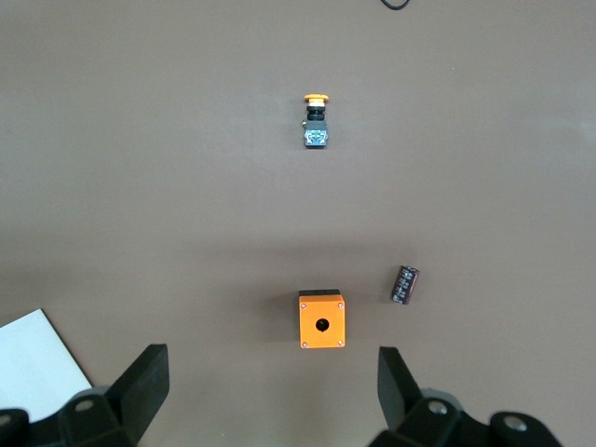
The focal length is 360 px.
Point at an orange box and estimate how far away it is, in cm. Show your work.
Location: (321, 307)
Endpoints: (300, 318), (344, 318)
Size in pixels = 344 - 300 = 44 px
True size ≈ 7.0 cm
Depth = focal length * true size / size in pixels = 360 * 7.0 / 44 = 57.3 cm
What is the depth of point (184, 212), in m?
0.612
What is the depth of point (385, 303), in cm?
64.2
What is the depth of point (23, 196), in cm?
60.2
